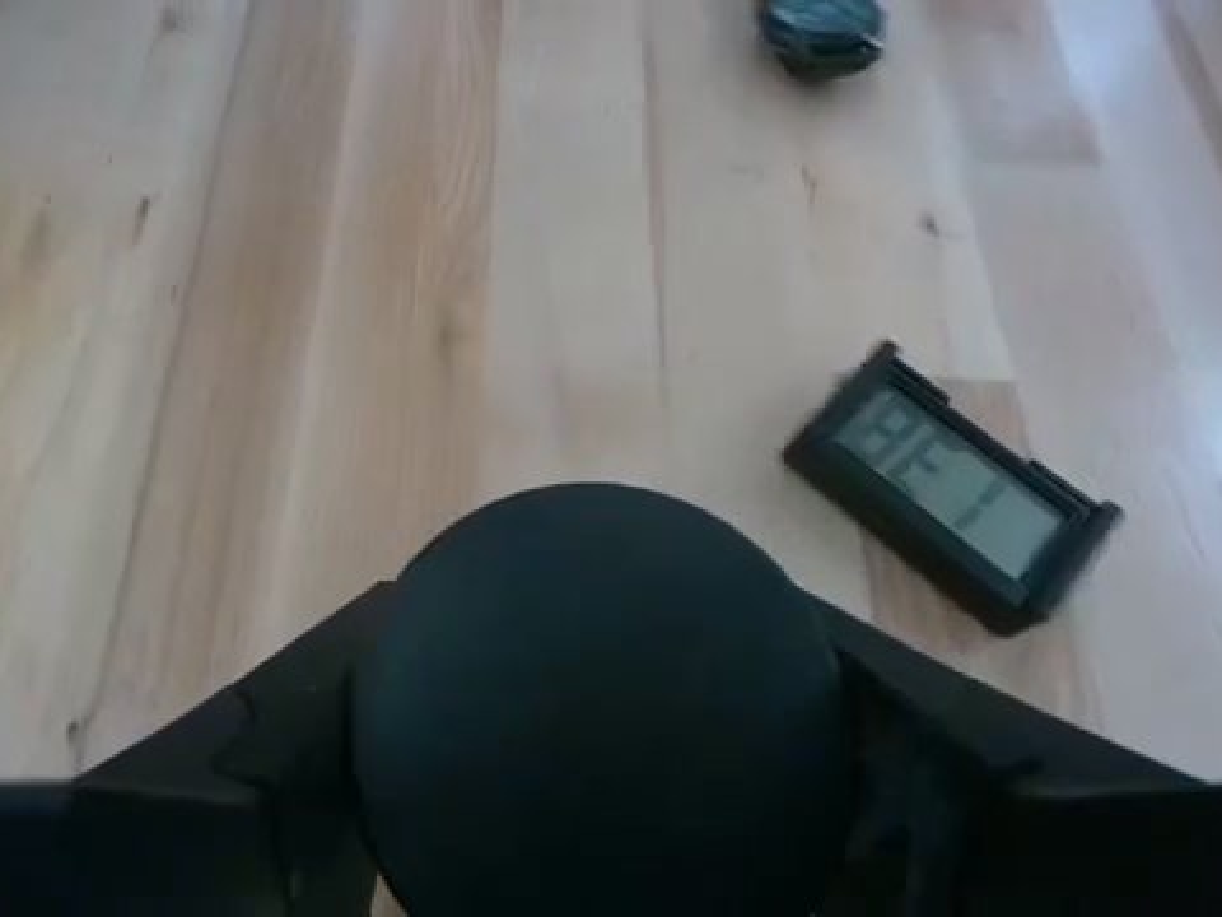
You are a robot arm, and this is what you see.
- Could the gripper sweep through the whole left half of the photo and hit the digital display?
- no
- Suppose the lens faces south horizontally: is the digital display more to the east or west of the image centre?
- west
